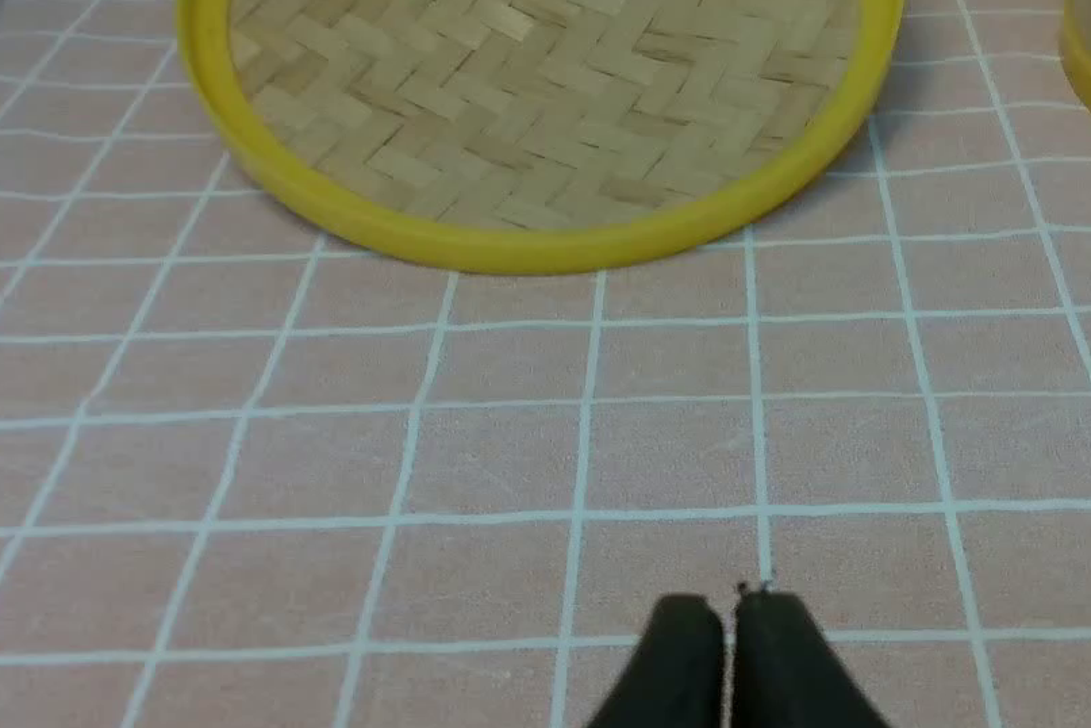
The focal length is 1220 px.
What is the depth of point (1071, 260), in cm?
38.8
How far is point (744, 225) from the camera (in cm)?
40.8
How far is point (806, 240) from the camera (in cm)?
40.1
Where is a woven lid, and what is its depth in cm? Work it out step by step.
Position in the image: (533, 66)
Opposite edges: (189, 75), (884, 75)
Size in the image = 884 - 189 = 695 px
Physical size ~ 24.1 cm
Depth = focal length * physical size / size in the image = 1220 * 24.1 / 695 = 42.3 cm
